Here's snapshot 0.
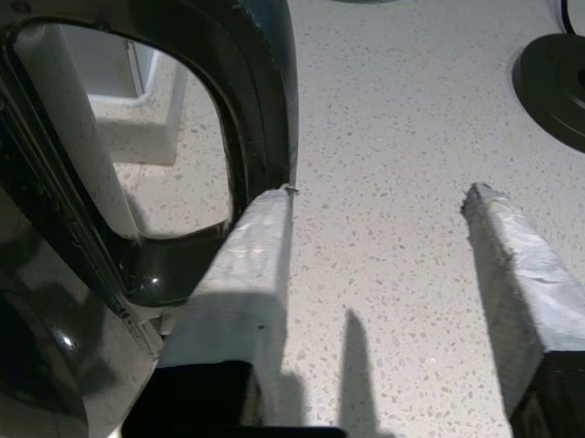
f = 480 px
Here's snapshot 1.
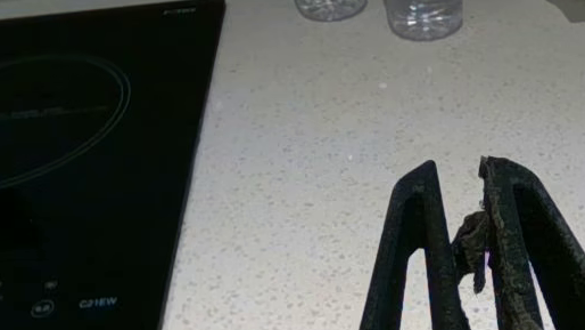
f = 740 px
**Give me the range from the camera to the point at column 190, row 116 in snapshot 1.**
~58.9 centimeters

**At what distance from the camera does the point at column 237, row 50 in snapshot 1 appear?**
~67.0 centimeters

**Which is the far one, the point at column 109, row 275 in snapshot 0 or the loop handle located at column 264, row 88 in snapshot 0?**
the point at column 109, row 275 in snapshot 0

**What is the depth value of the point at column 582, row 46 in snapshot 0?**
~42.7 centimeters

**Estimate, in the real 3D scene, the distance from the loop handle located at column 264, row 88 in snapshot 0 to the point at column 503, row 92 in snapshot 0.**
~37.2 centimeters

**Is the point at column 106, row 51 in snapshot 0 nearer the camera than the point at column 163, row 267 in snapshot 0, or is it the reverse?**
the point at column 163, row 267 in snapshot 0

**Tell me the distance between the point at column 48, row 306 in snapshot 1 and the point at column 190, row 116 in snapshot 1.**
~19.3 centimeters

